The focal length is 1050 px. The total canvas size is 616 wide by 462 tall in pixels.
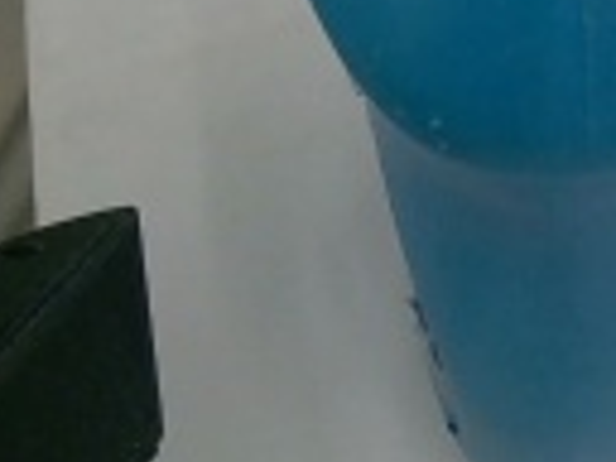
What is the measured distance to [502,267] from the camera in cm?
11.9

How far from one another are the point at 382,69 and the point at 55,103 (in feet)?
0.69

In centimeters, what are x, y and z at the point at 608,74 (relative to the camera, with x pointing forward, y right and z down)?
(7.9, 2.4, -1.2)

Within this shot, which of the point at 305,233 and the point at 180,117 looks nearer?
the point at 305,233

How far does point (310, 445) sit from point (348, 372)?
0.057 ft

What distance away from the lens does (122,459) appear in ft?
0.31

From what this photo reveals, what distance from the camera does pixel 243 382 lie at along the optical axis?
241mm

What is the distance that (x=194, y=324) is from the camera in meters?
0.25

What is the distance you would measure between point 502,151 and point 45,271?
3.7 centimetres

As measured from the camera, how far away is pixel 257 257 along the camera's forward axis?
0.829ft

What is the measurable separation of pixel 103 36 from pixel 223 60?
0.113 ft

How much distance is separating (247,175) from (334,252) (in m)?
0.03

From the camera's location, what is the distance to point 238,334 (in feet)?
0.81

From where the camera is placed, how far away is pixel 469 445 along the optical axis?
0.20 metres

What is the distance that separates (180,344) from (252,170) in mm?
45

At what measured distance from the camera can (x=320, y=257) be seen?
249 mm

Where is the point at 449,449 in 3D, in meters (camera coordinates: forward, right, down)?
(0.223, 0.031, 0.047)

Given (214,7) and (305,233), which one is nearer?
(305,233)

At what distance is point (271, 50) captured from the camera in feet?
0.91

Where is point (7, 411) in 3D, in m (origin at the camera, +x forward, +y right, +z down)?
(0.076, -0.020, 0.012)
